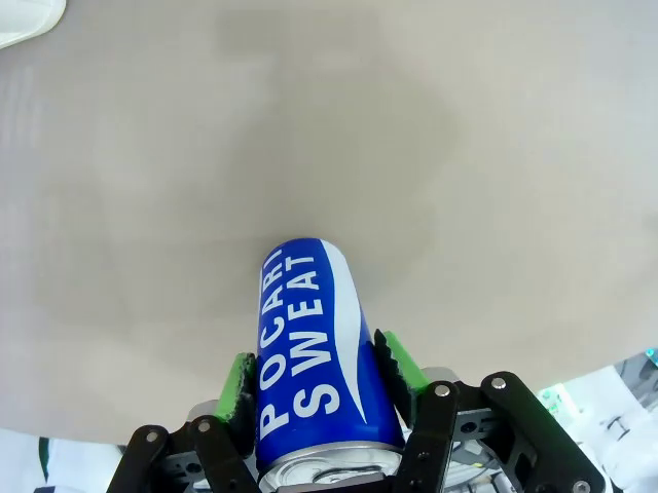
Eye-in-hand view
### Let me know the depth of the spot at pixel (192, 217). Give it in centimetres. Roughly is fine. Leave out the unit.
19

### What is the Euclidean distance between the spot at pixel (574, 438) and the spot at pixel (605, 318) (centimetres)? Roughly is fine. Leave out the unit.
32

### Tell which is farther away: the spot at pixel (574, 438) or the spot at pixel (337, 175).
spot at pixel (574, 438)

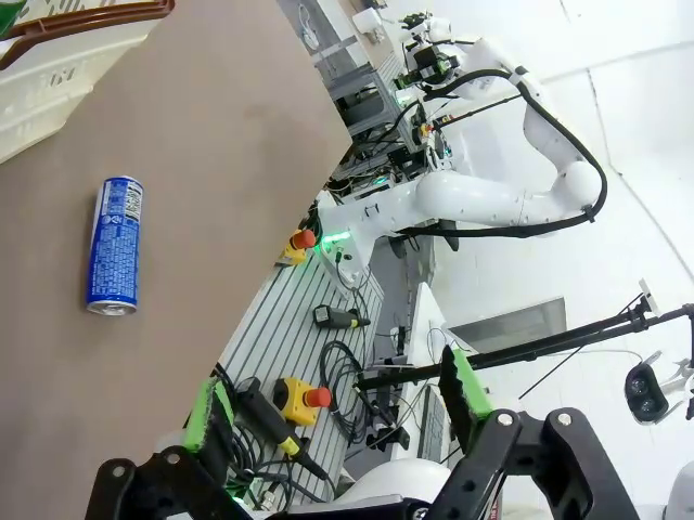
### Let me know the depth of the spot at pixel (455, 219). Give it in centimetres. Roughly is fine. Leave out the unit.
89

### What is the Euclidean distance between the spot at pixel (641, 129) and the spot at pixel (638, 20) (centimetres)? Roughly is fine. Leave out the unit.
133

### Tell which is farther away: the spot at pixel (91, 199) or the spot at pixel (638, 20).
spot at pixel (638, 20)

